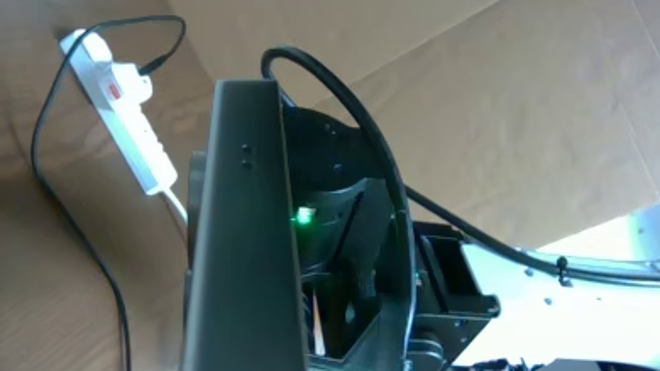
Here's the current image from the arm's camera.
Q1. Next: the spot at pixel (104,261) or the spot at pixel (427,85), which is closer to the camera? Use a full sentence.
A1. Between the spot at pixel (104,261) and the spot at pixel (427,85), the one more in the foreground is the spot at pixel (104,261).

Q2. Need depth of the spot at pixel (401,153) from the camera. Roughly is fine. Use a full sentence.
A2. The depth of the spot at pixel (401,153) is 100 cm.

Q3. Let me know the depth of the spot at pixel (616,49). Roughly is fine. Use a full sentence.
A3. In camera coordinates, the spot at pixel (616,49) has a depth of 92 cm.

